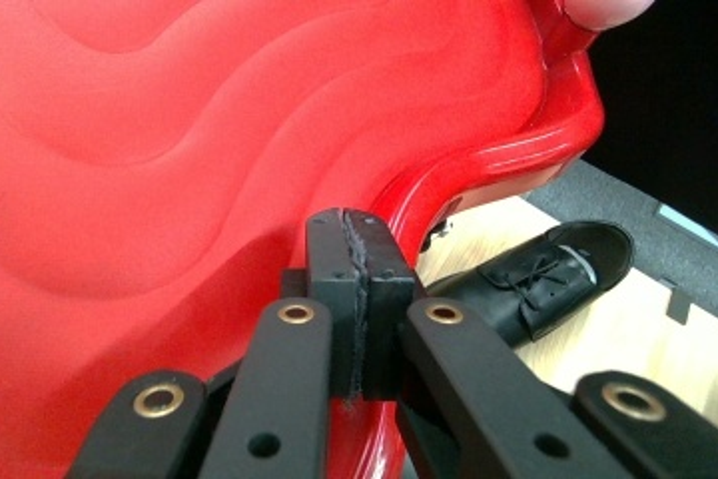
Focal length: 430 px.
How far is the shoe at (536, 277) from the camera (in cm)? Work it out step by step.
Real size: about 8.2 cm
Edges: (521, 244), (558, 324)
Size in the image = sqrt((558 - 521)^2 + (324 - 244)^2) = 88 px
Distance from the camera = focal length * real size / size in the image = 430 * 8.2 / 88 = 40.1 cm
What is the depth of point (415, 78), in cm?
16.1
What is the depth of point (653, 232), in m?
1.45
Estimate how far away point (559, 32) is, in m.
0.18
